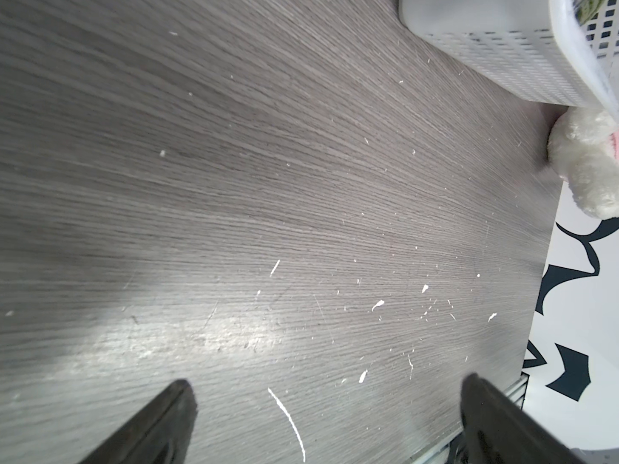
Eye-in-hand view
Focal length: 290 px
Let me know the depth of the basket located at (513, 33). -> Approximately 170 mm.
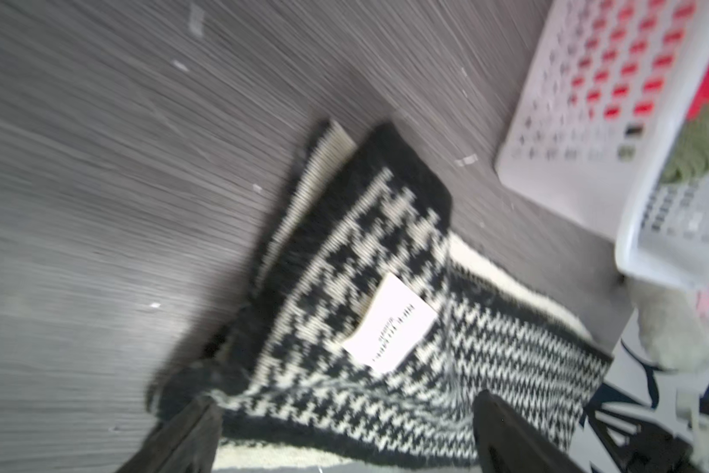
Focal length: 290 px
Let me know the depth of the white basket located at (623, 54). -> Approximately 156 mm.
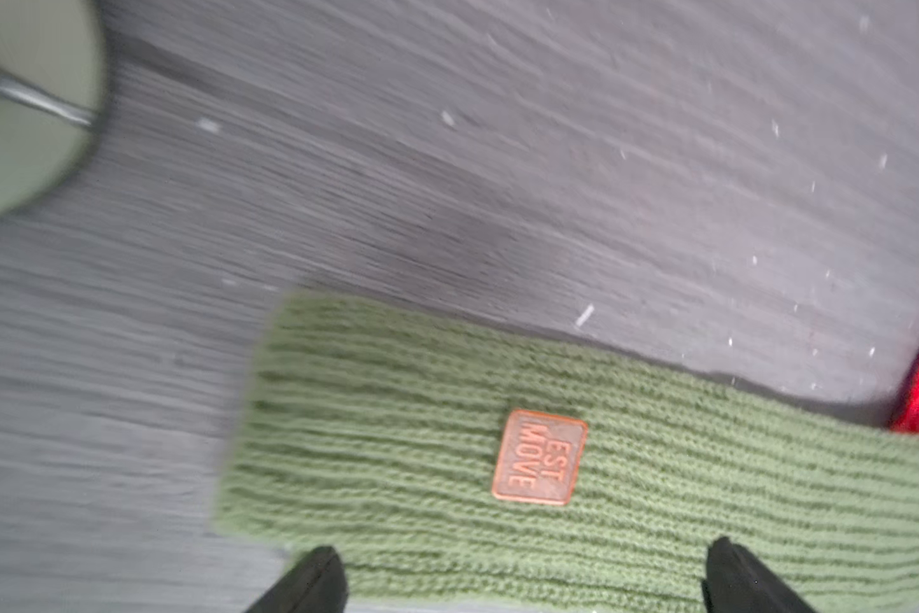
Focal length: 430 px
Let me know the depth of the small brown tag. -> Approximately 157 mm.
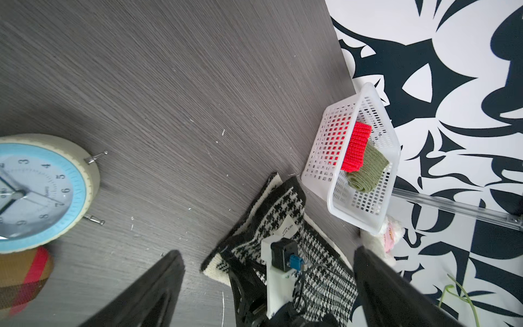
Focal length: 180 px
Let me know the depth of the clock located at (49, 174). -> Approximately 149 mm.
